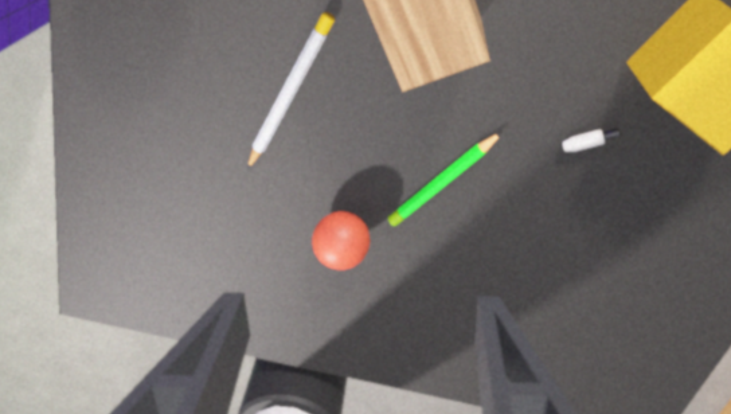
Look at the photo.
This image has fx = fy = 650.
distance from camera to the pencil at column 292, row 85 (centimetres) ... 41
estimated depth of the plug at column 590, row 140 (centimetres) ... 41
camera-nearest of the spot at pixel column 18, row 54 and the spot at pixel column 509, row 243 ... spot at pixel column 509, row 243
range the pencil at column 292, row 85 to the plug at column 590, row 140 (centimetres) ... 19
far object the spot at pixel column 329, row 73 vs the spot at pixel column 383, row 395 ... spot at pixel column 383, row 395
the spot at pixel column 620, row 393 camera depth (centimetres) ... 54
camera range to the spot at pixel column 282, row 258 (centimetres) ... 49
